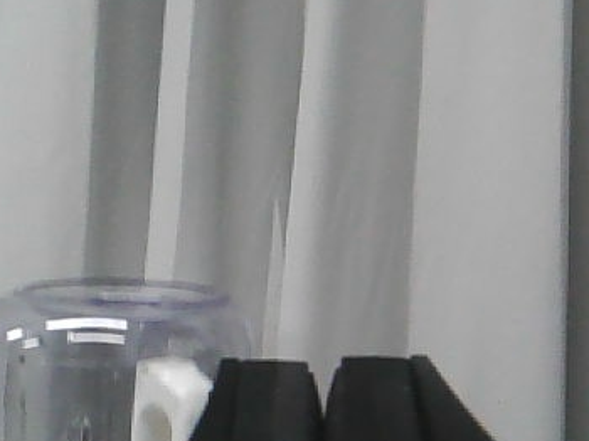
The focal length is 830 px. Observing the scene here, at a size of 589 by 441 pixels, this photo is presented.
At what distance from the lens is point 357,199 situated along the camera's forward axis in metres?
0.703

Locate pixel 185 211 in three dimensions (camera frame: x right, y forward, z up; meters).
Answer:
(-0.090, 0.695, 0.008)

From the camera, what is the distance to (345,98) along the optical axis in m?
0.697

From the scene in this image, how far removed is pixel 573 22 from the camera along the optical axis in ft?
2.276

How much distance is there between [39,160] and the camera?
0.685 meters

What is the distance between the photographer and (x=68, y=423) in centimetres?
57.6

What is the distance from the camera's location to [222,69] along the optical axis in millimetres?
700

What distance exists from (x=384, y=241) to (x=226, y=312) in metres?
0.187

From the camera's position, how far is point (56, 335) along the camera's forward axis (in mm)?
564

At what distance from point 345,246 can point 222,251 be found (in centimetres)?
10.6

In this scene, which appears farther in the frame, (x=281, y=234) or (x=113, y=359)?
(x=281, y=234)

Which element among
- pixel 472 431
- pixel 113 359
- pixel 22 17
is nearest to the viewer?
pixel 472 431

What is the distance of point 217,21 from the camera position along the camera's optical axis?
69.3cm

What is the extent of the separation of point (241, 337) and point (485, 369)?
0.773 feet

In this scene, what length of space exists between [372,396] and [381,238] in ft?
2.023

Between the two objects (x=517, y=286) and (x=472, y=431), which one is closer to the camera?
(x=472, y=431)

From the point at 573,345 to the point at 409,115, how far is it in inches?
9.57

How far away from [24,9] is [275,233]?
0.913 ft

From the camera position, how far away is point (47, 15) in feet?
2.246

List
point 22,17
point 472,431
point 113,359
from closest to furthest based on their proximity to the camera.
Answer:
1. point 472,431
2. point 113,359
3. point 22,17

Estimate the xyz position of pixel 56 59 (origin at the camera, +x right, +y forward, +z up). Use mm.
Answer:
(-194, 685, 131)

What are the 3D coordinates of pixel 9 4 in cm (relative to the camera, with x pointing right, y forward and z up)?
(-23.4, 69.1, 17.8)

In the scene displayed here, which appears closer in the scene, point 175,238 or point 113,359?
point 113,359
